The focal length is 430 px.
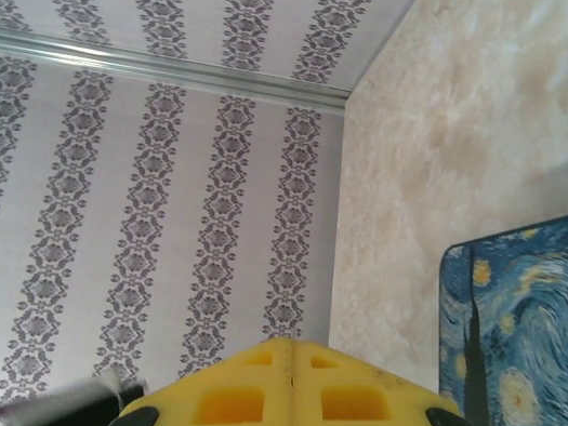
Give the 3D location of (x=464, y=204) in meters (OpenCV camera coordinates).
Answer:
(0.152, -0.007, 0.353)

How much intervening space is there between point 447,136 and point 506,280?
24.7cm

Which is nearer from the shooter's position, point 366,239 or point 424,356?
point 424,356

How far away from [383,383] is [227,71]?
2.649 ft

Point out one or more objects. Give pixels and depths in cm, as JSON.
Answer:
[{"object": "box", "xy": [552, 336], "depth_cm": 15.1}]

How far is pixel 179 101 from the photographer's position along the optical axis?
0.813 metres

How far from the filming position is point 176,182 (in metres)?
0.784

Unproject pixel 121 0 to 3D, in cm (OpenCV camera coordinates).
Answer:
(-25.1, -32.8, 64.7)

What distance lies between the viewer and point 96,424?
0.188 m

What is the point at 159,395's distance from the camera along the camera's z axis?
6.9cm

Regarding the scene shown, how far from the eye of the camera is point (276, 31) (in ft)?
2.237

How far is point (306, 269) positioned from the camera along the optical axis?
789mm

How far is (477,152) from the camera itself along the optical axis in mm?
344

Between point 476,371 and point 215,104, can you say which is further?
point 215,104

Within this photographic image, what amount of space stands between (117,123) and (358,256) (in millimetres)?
505

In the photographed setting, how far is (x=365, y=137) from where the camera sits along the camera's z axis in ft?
2.127

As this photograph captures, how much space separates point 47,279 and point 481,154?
0.693 meters

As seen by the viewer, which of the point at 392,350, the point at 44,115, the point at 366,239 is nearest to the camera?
the point at 392,350
